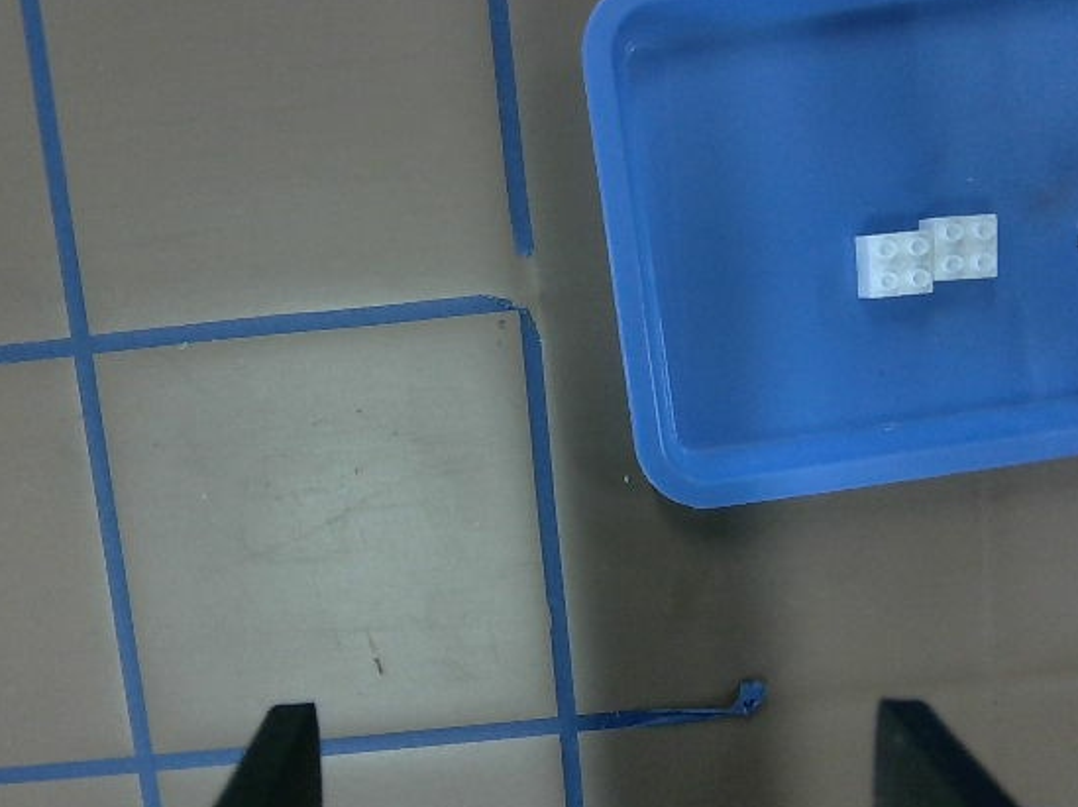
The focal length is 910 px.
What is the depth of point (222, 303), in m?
0.486
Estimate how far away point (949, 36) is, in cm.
46.9
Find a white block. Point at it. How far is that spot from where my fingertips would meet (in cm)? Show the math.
Where the fingertips would meet: at (602, 711), depth ≈ 16.0 cm
White block: at (894, 262), depth ≈ 46.3 cm
Forward = object depth - fingertip depth = 46.3 - 16.0 = 30.3 cm
Right of the fingertips ≈ 17.2 cm
Down from the fingertips ≈ -12.0 cm
Total distance = √(forward² + right² + down²) = √(30.3² + 17.2² + (-12.0)²) = 36.9 cm
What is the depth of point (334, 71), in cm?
47.2
